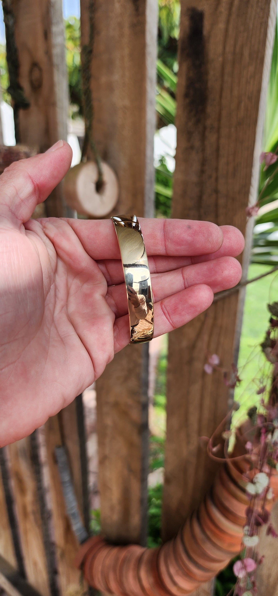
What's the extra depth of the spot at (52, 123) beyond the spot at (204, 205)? 41 millimetres
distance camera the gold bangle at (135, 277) 226 millimetres
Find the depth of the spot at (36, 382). 238 millimetres
